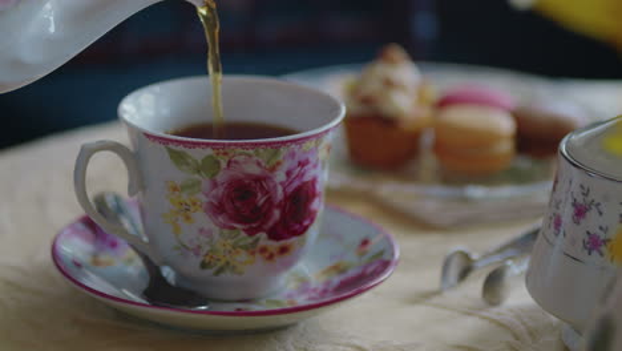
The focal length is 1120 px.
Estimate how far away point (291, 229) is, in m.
0.471
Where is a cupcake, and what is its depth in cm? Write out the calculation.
Pixel: (387, 111)
Opposite edges: (376, 168), (398, 45)
Span in pixels = sqrt((398 - 376)^2 + (168 - 45)^2) = 125 px
Physical span: about 7.7 cm
Distance from the camera = focal length * physical span / span in pixels = 1120 * 7.7 / 125 = 69.0 cm
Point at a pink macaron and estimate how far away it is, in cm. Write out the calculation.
Pixel: (476, 97)
Opposite edges: (441, 96), (515, 101)
Span in pixels = sqrt((515 - 441)^2 + (101 - 96)^2) = 74 px
Physical span: about 4.7 cm
Distance from the camera = focal length * physical span / span in pixels = 1120 * 4.7 / 74 = 71.1 cm
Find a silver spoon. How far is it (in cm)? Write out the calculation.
Pixel: (156, 277)
Opposite edges: (101, 193), (185, 309)
Span in pixels = sqrt((185 - 101)^2 + (309 - 193)^2) = 143 px
Physical span: about 6.1 cm
Distance from the camera = focal length * physical span / span in pixels = 1120 * 6.1 / 143 = 47.8 cm
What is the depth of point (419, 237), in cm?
55.8
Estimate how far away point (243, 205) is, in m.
0.457
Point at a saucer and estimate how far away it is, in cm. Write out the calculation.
Pixel: (299, 299)
Opposite edges: (63, 275), (392, 270)
Span in pixels = sqrt((392 - 63)^2 + (275 - 270)^2) = 329 px
Physical span: about 14.4 cm
Distance from the camera = focal length * physical span / span in pixels = 1120 * 14.4 / 329 = 49.0 cm
